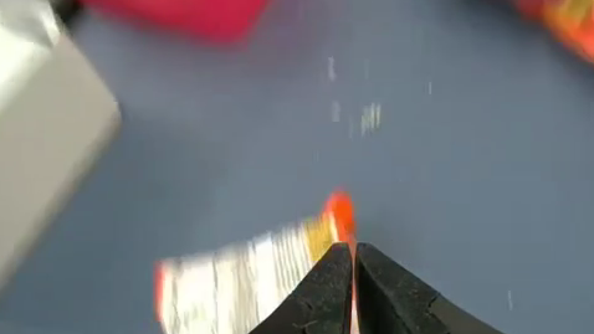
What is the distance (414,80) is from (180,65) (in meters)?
0.183

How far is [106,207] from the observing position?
0.283 metres

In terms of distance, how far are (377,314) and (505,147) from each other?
19.8cm

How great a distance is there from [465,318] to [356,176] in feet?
0.619

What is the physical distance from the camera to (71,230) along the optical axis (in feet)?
0.921

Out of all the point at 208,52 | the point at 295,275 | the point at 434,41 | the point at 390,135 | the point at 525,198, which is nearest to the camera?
the point at 295,275

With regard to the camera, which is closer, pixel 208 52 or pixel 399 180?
pixel 399 180

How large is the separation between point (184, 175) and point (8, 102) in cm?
10.6

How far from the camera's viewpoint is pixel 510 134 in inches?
9.44

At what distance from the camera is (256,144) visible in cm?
27.9

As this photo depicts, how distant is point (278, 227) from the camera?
0.807 feet

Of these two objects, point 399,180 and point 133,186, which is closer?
point 399,180

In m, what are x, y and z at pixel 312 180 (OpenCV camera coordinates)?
(0.010, 0.009, 0.256)

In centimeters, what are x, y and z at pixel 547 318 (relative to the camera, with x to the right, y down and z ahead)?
(12.5, 7.6, 19.0)

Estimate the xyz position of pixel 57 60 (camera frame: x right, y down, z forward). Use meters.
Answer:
(-0.145, -0.064, 0.253)

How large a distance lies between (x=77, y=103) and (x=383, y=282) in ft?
0.873

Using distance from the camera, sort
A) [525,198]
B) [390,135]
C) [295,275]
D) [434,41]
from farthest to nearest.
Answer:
[434,41]
[390,135]
[525,198]
[295,275]

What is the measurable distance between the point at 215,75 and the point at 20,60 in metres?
0.124

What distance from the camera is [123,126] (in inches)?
12.38

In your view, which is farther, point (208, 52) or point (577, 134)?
point (208, 52)

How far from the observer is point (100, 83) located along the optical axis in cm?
29.0

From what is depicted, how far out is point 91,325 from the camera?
245mm

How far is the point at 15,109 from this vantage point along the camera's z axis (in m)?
0.241
